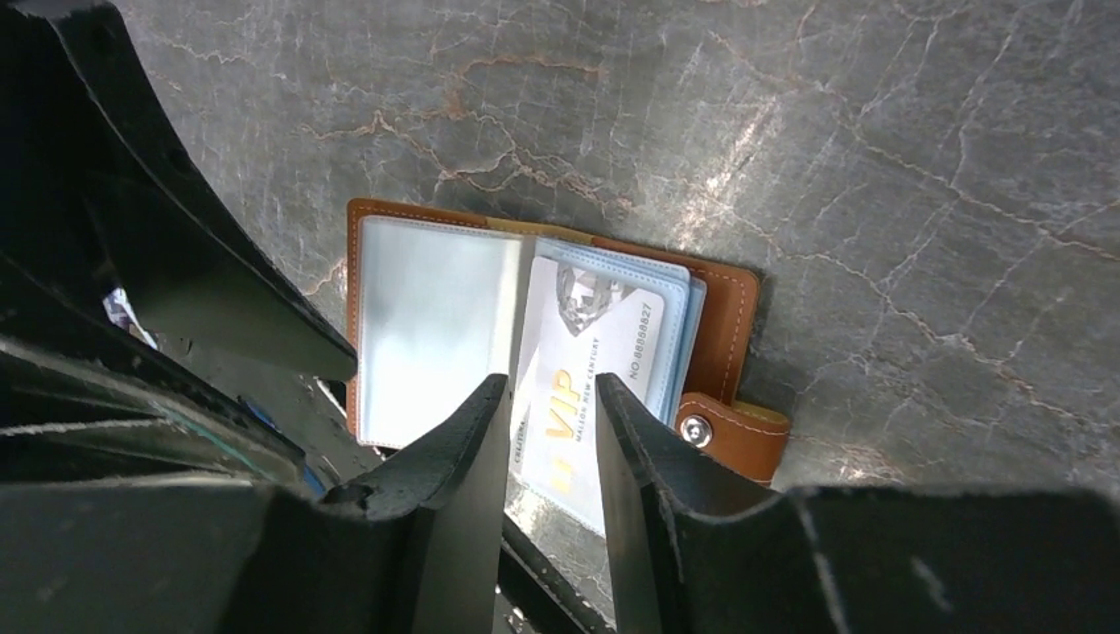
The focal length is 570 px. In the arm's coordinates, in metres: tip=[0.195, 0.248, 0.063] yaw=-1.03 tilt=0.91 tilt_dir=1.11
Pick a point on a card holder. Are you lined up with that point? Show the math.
Card holder: at (744, 436)
Where the gripper would land, going straight down: (623, 357)
Gap right in the image ≈ 0.039 m
Gap up in the image ≈ -0.019 m
Image right, in the arm's axes = (cos(yaw), sin(yaw)) = (cos(-1.03), sin(-1.03)) = (0.515, -0.857)
Image up, in the arm's axes = (-sin(yaw), cos(yaw)) = (0.857, 0.515)
Move = gap right · image right + gap up · image up = 0.039 · (0.515, -0.857) + (-0.019) · (0.857, 0.515) = (0.004, -0.043) m
Goal = tip + move = (0.195, 0.248) + (0.004, -0.043) = (0.199, 0.205) m
Length of the move = √(0.004² + (-0.043)²) = 0.043 m
Lined up (within 0.02 m)? 0.043 ≥ 0.02, so no
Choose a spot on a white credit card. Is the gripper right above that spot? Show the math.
White credit card: at (593, 333)
Where the gripper would land, going straight down: (623, 357)
Gap right in the image ≈ -0.013 m
Gap up in the image ≈ 0.006 m
Image right, in the arm's axes = (cos(yaw), sin(yaw)) = (cos(-1.03), sin(-1.03)) = (0.515, -0.857)
Image up, in the arm's axes = (-sin(yaw), cos(yaw)) = (0.857, 0.515)
Move = gap right · image right + gap up · image up = -0.013 · (0.515, -0.857) + 0.006 · (0.857, 0.515) = (-0.002, 0.014) m
Goal = tip + move = (0.195, 0.248) + (-0.002, 0.014) = (0.193, 0.262) m
Length of the move = √((-0.002)² + 0.014²) = 0.014 m
Lined up (within 0.02 m)? 0.014 < 0.02, so yes
